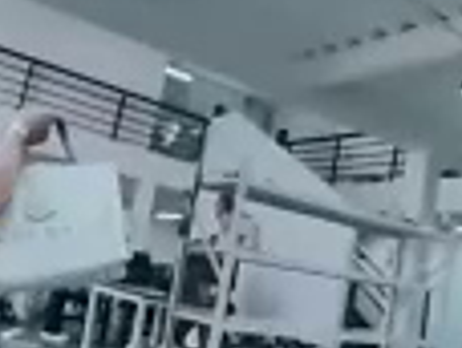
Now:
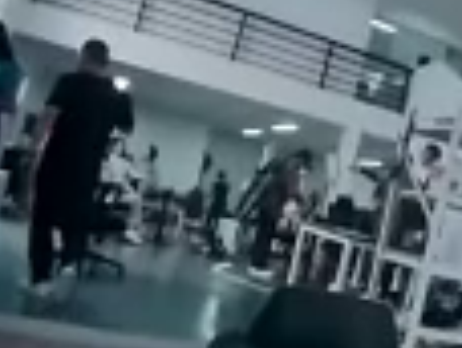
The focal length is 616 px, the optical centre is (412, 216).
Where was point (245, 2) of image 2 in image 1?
[32, 50]
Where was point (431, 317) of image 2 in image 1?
out of view
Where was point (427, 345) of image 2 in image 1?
out of view
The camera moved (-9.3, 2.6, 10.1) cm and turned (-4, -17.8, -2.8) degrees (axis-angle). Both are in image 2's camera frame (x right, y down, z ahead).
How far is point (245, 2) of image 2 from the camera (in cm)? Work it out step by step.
Same point in image 1: (32, 50)
Lens distortion: too large to triangulate
Depth by eye: about 414.9 cm
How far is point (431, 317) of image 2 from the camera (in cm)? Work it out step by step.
Same point in image 1: out of view, so can't triangulate
Depth by eye: about 324.7 cm
